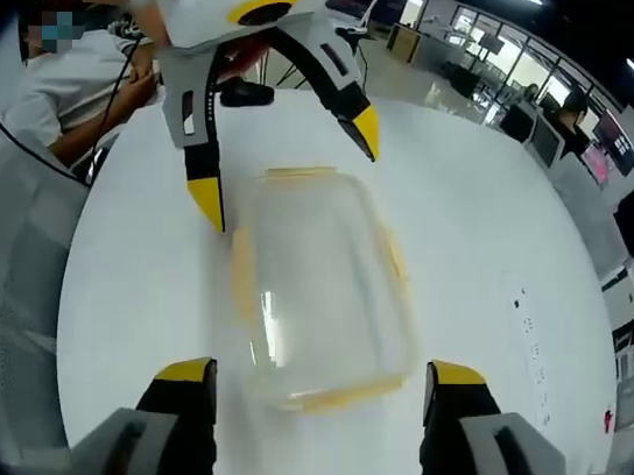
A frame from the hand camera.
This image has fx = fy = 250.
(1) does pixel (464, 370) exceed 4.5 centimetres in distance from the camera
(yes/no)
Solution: yes
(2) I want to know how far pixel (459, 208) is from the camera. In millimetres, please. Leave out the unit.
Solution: 323
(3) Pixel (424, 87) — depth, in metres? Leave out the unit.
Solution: 2.615
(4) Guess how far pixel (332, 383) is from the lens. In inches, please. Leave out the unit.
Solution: 7.1
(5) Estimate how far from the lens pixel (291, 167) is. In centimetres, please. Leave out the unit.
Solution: 30.4
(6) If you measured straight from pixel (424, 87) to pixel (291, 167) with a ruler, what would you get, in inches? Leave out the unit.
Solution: 132.0
